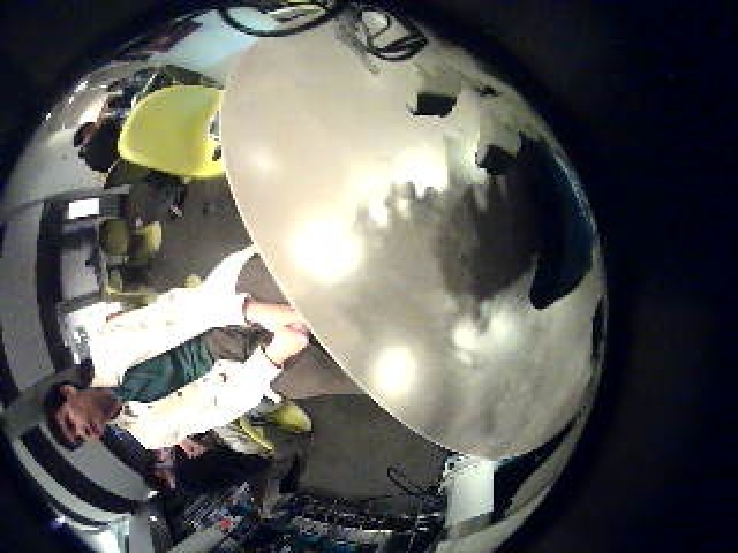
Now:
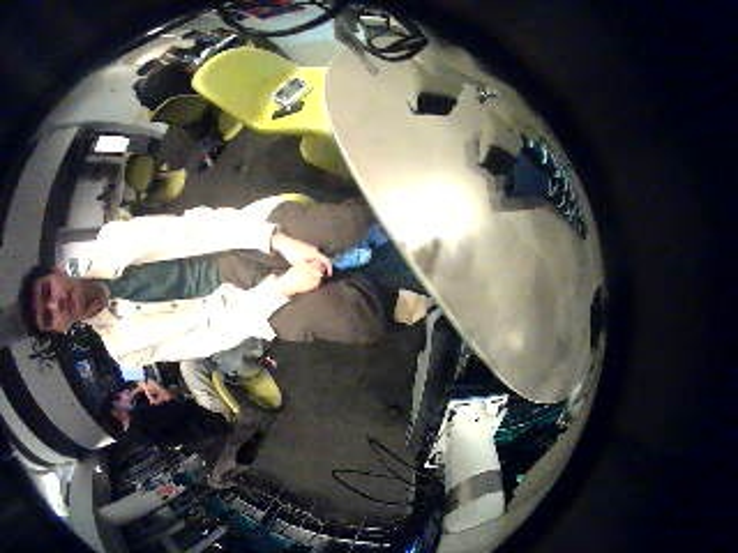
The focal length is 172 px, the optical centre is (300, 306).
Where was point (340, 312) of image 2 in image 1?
[333, 372]
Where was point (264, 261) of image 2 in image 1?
[247, 331]
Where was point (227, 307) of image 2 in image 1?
[228, 383]
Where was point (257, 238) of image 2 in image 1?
[231, 313]
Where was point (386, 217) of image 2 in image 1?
[337, 352]
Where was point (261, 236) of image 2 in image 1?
[235, 310]
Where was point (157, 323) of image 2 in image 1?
[171, 415]
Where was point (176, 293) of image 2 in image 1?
[177, 381]
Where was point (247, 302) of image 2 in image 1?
[245, 375]
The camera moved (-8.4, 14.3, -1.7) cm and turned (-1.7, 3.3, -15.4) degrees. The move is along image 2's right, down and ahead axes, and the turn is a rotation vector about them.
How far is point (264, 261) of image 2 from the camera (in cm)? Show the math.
Match in image 1: (247, 331)
Lens distortion: small
With the camera's turn undone = (247, 331) rotated by (1.7, -3.3, 15.4) degrees = (232, 310)
Parallax in y = 310 - 261 = 49 px
Pixels from centre = 310 - 306 = 4 px
Depth = (focal length × move down - pixels from centre × move ahead) / parallax = (172 × 14.3 - 4 × (-1.7)) / 49 = (2459.6 - (-6.8)) / 49 = 2466.4 / 49 = 50.3 cm
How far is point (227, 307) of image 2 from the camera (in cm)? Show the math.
Match in image 1: (228, 383)
Lens distortion: too large to triangulate
Depth by eye ≈ 47.4 cm
